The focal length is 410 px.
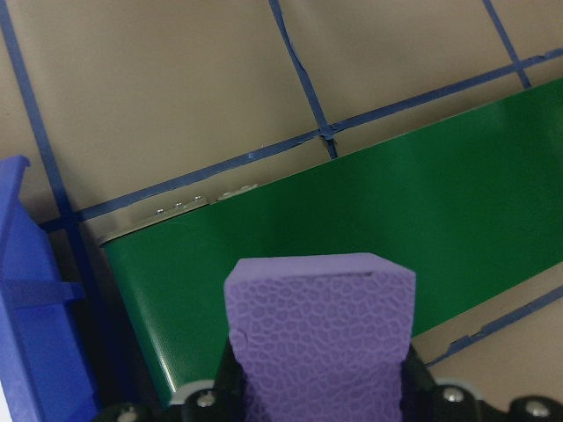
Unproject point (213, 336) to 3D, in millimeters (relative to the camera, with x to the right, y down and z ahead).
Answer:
(-50, 86, 282)

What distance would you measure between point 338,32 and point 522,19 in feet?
0.72

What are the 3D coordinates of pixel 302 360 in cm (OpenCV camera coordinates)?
(0.6, 4.9, 13.4)

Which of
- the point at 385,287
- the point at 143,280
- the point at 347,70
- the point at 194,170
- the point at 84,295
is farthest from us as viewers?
the point at 347,70

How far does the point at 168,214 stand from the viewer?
0.955 ft

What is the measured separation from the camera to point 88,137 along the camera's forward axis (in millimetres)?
359

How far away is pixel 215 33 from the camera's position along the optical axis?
394 mm

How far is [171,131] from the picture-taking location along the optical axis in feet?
1.22

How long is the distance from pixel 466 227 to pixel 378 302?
22.8 cm

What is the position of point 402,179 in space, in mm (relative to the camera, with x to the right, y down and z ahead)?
(94, -25, 326)

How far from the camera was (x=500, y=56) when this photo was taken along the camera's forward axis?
1.460 feet

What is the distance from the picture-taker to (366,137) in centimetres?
40.2

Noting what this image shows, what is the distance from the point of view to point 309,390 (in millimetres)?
136

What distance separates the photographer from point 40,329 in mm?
251

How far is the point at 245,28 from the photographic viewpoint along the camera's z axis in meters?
0.40

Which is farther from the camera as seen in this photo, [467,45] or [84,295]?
[467,45]

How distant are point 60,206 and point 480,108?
36.9cm

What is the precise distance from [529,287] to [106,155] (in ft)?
1.38

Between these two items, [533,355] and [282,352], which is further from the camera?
[533,355]

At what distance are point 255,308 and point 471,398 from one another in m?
0.07

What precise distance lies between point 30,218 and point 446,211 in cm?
34.3

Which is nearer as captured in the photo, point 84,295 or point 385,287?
point 385,287

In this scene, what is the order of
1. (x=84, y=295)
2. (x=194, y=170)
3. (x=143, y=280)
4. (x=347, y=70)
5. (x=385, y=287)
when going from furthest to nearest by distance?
1. (x=347, y=70)
2. (x=194, y=170)
3. (x=84, y=295)
4. (x=143, y=280)
5. (x=385, y=287)
